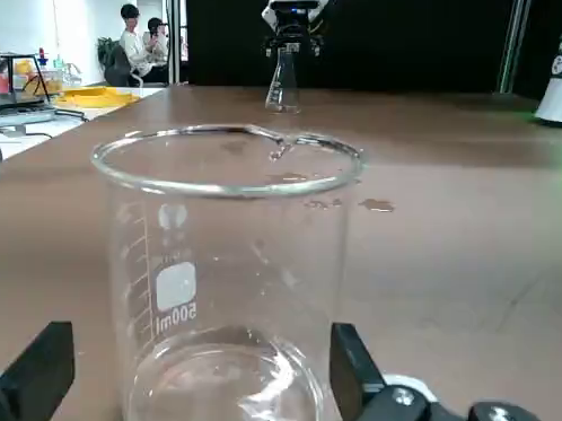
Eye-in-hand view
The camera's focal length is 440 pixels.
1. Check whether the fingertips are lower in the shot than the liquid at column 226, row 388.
No.
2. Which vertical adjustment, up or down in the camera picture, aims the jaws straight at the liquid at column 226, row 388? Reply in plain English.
Should be down.
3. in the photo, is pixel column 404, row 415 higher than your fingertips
No.
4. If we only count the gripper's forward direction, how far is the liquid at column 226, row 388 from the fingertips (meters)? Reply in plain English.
The liquid at column 226, row 388 is 0.017 m ahead.
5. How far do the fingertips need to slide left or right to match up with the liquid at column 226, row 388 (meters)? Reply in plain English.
Best guess: 0.008 m right.
